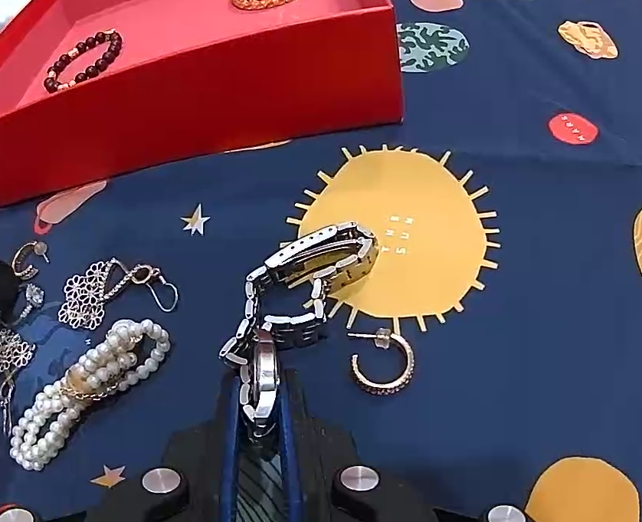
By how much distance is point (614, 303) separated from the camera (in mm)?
123

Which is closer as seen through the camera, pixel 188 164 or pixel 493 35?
pixel 188 164

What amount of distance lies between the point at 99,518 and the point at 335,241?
0.100m

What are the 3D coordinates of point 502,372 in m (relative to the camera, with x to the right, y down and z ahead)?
(0.050, 0.029, 0.120)

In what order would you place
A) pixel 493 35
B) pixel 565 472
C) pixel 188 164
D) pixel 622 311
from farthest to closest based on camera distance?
pixel 493 35
pixel 188 164
pixel 622 311
pixel 565 472

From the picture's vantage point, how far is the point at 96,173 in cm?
18.7

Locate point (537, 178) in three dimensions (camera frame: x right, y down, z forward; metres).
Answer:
(0.076, -0.029, 0.153)

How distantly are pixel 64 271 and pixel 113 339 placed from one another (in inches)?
2.35

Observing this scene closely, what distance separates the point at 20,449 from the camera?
12.5cm

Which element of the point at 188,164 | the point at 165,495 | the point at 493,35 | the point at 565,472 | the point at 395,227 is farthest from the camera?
the point at 493,35

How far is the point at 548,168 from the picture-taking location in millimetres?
154

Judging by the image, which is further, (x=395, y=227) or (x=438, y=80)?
(x=438, y=80)

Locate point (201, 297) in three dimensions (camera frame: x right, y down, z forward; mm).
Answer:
(-38, 12, 150)

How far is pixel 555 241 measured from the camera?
13.9 cm

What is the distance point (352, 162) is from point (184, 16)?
200 millimetres

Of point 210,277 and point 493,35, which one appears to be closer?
point 210,277

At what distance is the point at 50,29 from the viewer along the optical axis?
0.984ft

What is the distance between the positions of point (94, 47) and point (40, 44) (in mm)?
51

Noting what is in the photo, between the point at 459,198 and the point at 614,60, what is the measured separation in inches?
5.28

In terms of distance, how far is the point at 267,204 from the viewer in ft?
0.542

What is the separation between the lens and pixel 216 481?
7.7cm

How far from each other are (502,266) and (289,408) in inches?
3.08

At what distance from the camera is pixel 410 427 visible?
0.116 meters
